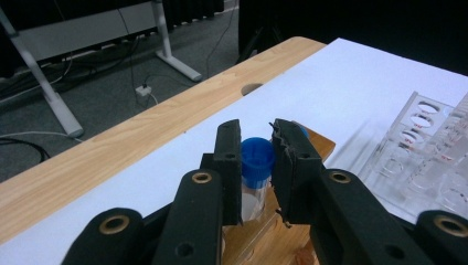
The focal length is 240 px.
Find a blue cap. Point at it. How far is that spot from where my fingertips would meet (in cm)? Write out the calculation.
Where the fingertips would meet: at (255, 146), depth ~ 11.2 cm
Blue cap: at (257, 146), depth ~ 9.6 cm
Ahead = object depth - fingertip depth = 9.6 - 11.2 = -1.6 cm
Right of the fingertips ~ -0.1 cm
Down from the fingertips ~ -0.1 cm
Total distance = sqrt(ahead**2 + right**2 + down**2) = sqrt((-1.6)**2 + (-0.1)**2 + (-0.1)**2) = 1.6 cm
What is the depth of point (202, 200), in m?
0.06
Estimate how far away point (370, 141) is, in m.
0.28
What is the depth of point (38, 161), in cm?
104.5
